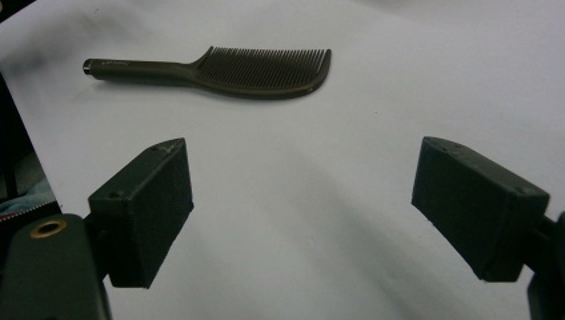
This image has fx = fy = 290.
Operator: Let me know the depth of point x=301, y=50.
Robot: I'd say 22.5 centimetres.
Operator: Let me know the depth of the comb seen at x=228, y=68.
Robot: I'd say 22.5 centimetres.
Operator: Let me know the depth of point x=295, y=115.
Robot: I'd say 19.1 centimetres.
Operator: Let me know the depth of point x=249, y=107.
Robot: I'd say 20.6 centimetres.
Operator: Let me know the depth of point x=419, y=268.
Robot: I'd say 12.4 centimetres.
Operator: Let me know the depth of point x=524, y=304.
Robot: I'd say 10.6 centimetres.
